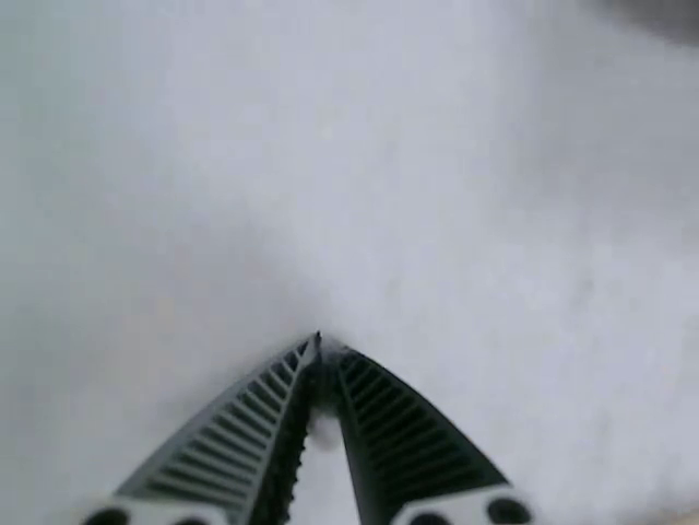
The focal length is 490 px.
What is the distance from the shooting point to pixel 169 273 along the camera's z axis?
0.129 meters

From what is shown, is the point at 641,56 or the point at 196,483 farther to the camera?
the point at 641,56

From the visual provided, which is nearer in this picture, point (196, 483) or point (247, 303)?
point (196, 483)

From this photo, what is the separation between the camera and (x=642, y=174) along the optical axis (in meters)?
0.122

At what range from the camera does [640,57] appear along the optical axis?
0.119 metres

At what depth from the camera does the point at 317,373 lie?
0.124m

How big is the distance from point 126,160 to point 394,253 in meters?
0.072

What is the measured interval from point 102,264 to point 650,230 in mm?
140

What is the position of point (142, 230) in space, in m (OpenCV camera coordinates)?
(-0.053, -0.009, 0.128)

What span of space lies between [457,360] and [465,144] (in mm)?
55

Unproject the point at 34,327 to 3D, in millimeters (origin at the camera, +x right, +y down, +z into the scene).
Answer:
(-84, 17, 133)

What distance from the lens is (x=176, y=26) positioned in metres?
0.120

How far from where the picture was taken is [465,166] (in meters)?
0.123

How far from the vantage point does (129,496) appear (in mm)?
78

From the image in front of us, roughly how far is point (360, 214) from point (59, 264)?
80mm

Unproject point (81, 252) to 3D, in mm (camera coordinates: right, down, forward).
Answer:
(-70, -3, 129)

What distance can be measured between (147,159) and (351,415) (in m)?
0.080

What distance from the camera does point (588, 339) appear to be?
0.128m

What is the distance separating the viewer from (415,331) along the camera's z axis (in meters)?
0.129
